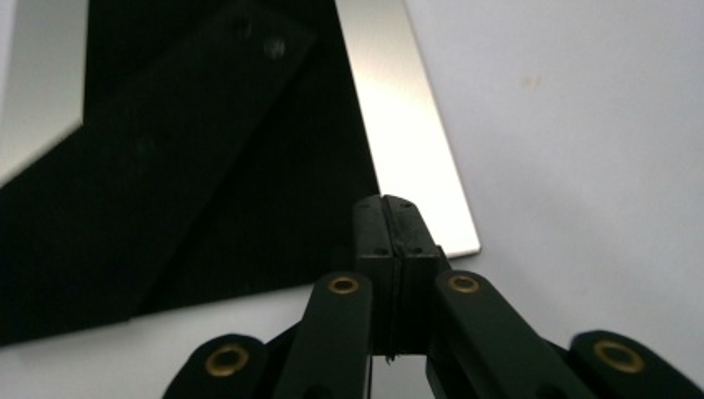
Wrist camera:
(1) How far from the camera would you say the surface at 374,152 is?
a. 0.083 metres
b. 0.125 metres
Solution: b
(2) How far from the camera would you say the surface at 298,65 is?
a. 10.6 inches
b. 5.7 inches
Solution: b
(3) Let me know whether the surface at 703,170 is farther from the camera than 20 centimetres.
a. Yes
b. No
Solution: b
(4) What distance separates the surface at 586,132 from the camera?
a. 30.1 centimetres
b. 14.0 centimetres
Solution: b
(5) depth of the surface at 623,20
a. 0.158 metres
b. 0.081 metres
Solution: a
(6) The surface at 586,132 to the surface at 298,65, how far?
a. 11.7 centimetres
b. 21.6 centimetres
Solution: a
